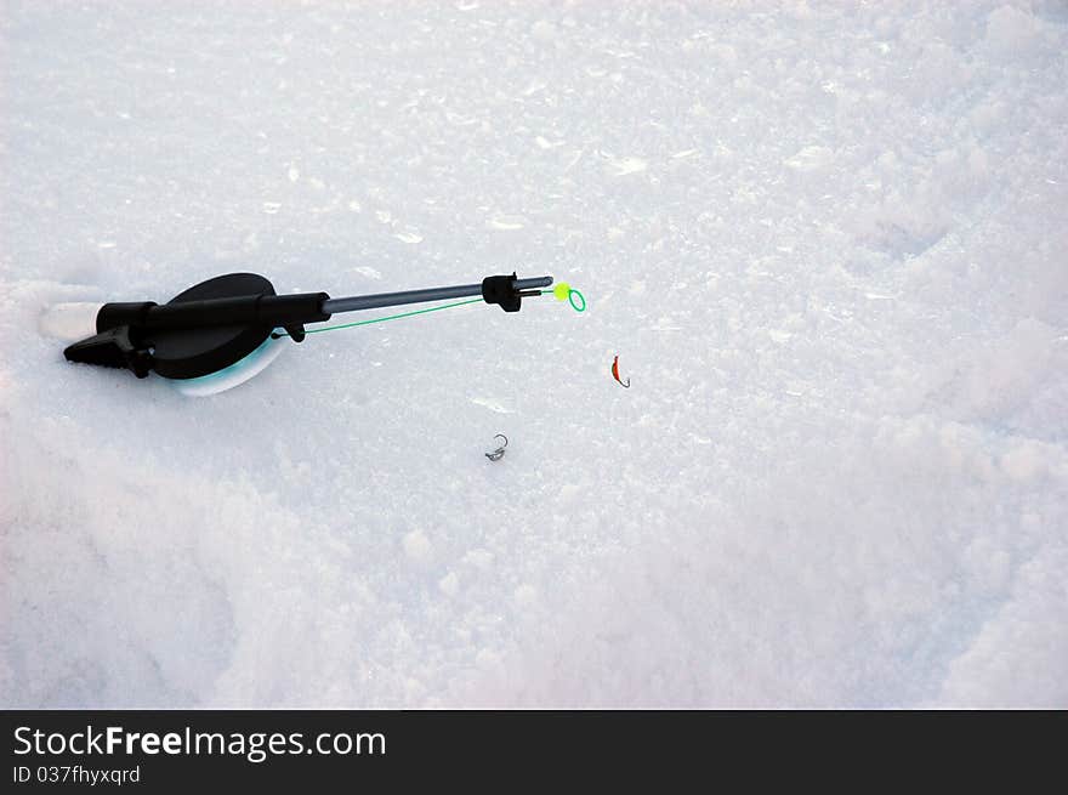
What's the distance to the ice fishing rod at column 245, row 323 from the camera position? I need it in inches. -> 32.1 in
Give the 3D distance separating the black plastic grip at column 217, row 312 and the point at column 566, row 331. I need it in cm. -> 16.1 cm
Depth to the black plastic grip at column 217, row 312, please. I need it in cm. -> 81.7 cm
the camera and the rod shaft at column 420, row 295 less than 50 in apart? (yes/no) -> Yes
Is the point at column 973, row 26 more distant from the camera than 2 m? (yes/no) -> No
